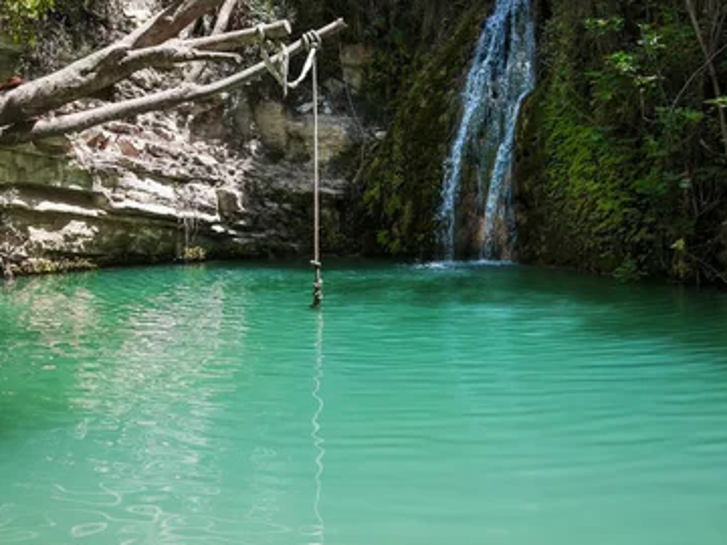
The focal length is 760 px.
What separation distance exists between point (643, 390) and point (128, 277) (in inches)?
337

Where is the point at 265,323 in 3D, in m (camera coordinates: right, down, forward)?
(-0.87, 0.45, 6.72)

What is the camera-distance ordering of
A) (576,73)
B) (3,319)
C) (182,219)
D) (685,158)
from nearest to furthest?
(3,319)
(685,158)
(576,73)
(182,219)

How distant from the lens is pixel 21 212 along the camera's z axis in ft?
38.4

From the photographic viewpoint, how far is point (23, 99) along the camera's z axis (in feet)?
14.5

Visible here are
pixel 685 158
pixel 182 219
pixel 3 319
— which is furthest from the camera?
pixel 182 219

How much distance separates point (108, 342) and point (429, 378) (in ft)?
9.18

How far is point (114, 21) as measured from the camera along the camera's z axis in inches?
533

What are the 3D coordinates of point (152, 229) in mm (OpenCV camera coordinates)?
(-3732, -769, 13327)

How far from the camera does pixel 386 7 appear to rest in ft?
51.9

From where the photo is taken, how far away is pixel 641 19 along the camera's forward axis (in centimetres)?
1052

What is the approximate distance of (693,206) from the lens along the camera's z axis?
9.17m

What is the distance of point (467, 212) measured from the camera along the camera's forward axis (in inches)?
514

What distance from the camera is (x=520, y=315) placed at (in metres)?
6.91

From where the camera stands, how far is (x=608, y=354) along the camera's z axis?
523 cm

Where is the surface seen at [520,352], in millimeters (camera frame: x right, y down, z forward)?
(1093, 556, 5355)

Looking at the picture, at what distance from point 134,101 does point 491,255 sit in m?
8.83

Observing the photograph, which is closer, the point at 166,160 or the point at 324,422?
the point at 324,422

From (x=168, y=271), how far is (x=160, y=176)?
7.12 feet

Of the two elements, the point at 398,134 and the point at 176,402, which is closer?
the point at 176,402

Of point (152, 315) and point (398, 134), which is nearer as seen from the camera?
point (152, 315)

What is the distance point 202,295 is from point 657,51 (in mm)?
6247

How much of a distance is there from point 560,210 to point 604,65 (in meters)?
2.24
